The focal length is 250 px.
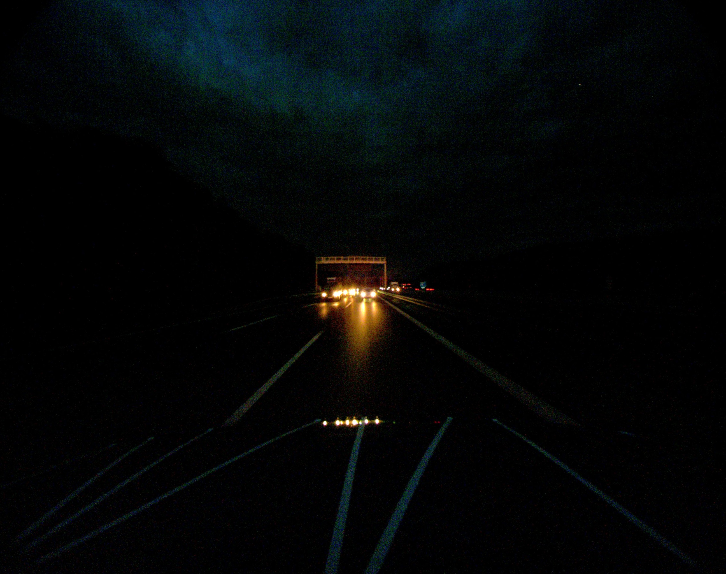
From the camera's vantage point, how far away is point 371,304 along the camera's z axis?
23927 mm

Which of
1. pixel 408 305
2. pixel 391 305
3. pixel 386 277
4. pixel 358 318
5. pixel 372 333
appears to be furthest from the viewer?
pixel 386 277

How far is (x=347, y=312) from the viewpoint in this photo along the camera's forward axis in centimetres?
1688

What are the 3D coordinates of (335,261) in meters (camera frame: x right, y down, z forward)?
(-6.71, -6.82, 60.35)

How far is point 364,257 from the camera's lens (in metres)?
61.2

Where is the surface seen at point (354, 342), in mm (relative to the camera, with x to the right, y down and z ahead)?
(-304, 1600, 7712)

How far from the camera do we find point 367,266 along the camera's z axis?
61548 millimetres

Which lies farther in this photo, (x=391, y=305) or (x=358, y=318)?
(x=391, y=305)

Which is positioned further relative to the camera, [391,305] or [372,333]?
[391,305]

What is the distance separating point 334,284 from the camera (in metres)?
31.7

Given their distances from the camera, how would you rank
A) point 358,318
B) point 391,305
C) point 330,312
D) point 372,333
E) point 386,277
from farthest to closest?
1. point 386,277
2. point 391,305
3. point 330,312
4. point 358,318
5. point 372,333

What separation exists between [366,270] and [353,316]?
50.2m

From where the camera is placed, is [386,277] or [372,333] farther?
[386,277]

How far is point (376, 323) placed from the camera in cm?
1136

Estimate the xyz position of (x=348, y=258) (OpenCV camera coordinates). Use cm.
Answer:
(-367, -740, 6034)

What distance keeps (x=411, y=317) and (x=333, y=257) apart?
1967 inches

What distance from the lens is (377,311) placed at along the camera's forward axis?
1696cm

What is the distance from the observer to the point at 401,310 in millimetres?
17290

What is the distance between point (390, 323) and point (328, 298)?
19.8 meters

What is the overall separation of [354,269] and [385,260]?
788 cm

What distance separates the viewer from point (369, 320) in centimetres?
1273

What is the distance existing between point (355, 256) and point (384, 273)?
9261 mm

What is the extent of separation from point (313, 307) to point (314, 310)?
346cm
